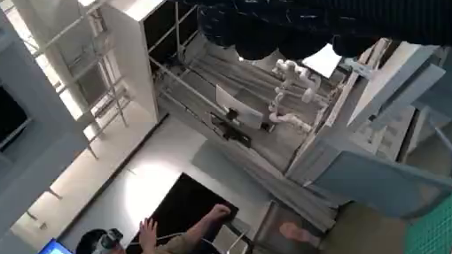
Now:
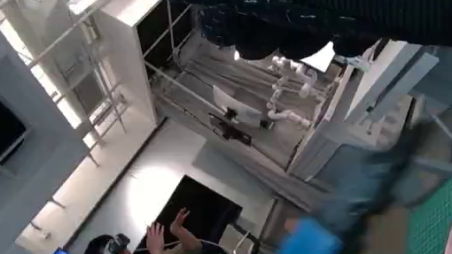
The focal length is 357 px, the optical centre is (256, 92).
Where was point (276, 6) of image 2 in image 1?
on the gripper
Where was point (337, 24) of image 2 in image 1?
on the gripper
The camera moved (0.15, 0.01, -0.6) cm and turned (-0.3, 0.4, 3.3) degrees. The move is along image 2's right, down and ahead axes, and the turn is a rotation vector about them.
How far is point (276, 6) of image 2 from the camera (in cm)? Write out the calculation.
Match in image 1: it moves with the camera, so can't triangulate
Depth by eye: about 7.3 cm
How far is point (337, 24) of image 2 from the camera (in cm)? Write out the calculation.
Match in image 1: it moves with the camera, so can't triangulate
Depth by eye: about 7.1 cm
